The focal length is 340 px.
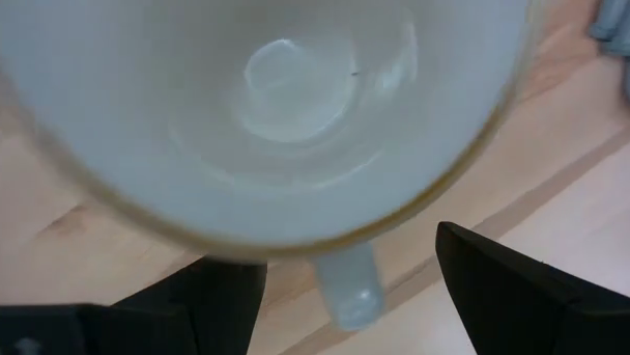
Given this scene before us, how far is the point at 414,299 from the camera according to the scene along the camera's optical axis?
195mm

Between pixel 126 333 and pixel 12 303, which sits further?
pixel 12 303

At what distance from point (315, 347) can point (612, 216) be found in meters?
0.194

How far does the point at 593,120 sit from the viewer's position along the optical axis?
0.604 ft

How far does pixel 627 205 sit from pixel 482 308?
18.8 centimetres

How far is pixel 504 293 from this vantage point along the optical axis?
2.82 inches

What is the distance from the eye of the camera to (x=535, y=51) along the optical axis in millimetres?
174

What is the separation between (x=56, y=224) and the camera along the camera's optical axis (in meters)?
0.169

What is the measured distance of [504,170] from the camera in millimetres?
185

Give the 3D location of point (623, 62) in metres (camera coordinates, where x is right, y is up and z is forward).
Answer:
(0.169, 0.063, 0.179)

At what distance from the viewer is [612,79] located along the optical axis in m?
0.181

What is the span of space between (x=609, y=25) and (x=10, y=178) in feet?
1.023

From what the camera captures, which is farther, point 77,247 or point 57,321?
point 77,247

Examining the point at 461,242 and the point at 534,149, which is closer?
the point at 461,242

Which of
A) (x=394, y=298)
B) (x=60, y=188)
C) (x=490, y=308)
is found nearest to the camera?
(x=490, y=308)

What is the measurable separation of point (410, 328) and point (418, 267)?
1.55 inches

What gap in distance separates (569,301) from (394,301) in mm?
147

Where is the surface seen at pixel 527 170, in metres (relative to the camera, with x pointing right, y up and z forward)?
(0.120, 0.004, 0.186)

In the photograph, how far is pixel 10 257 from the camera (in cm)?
17.1

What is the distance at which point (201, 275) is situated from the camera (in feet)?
0.231

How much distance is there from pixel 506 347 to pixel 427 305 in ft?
0.437

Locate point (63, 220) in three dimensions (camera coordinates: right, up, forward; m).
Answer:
(-0.127, -0.022, 0.169)

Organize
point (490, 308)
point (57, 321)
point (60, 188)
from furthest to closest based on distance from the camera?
point (60, 188) > point (490, 308) > point (57, 321)
